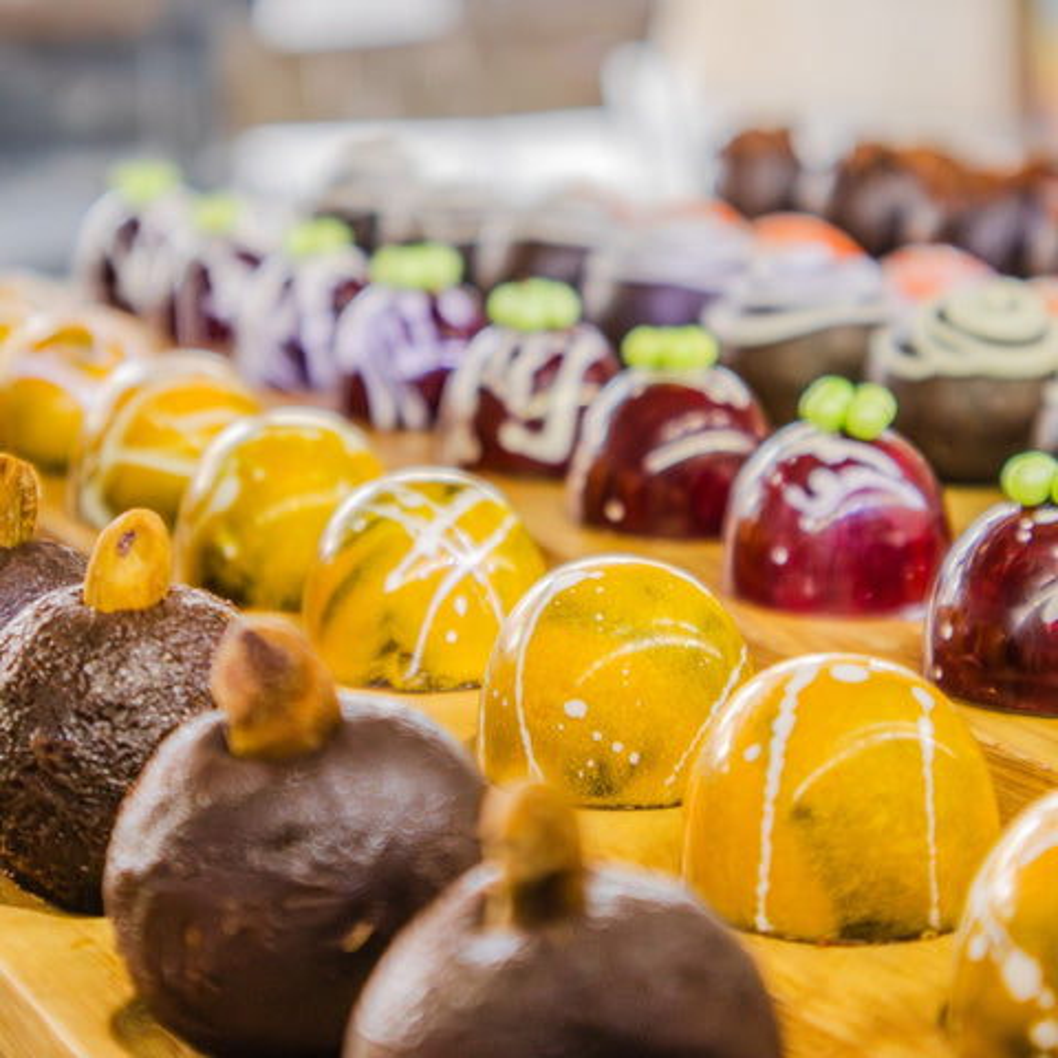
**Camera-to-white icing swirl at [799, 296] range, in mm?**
419

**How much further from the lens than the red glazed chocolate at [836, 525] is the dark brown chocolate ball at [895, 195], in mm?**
260

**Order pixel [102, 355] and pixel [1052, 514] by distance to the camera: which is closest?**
pixel [1052, 514]

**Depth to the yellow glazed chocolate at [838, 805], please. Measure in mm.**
258

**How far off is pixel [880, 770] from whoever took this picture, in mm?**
259

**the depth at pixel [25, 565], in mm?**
289

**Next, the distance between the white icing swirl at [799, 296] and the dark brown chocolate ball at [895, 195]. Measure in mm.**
176

